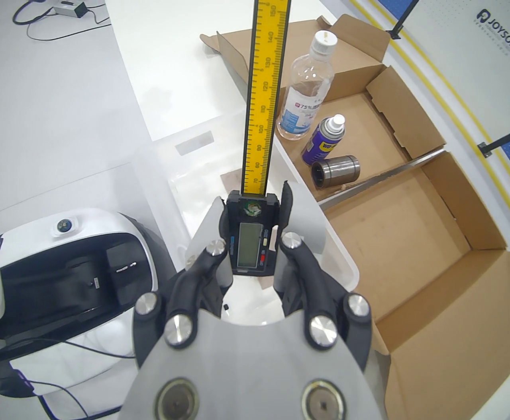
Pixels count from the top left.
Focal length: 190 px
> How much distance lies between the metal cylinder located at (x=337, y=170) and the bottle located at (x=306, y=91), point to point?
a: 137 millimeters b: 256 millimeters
a
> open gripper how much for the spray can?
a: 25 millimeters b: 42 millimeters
b
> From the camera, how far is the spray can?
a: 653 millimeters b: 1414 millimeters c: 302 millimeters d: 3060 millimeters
c
